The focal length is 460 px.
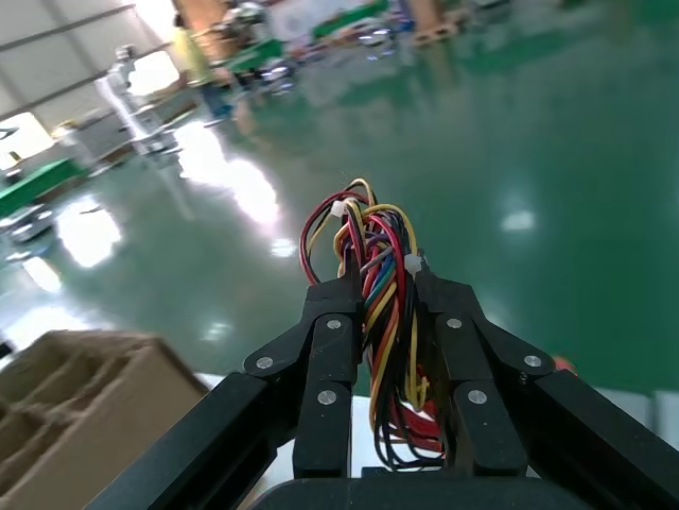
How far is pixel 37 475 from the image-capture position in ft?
1.373

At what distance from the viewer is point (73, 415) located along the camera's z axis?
0.497 meters

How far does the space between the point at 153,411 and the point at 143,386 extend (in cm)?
3.0

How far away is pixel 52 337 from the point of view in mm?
661

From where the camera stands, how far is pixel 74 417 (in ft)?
1.617

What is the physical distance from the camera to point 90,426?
0.455 m

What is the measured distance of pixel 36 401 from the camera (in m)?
0.566

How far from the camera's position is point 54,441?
50.2 cm

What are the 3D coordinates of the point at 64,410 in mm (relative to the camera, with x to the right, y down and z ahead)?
(-302, 171, 512)

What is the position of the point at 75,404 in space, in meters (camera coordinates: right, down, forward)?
(-0.297, 0.168, 0.525)

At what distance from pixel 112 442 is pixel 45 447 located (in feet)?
0.298

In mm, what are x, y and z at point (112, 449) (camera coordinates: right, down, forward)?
(-228, 196, 467)

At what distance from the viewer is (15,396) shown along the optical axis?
61.9 centimetres

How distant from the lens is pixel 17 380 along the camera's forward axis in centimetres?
62.5
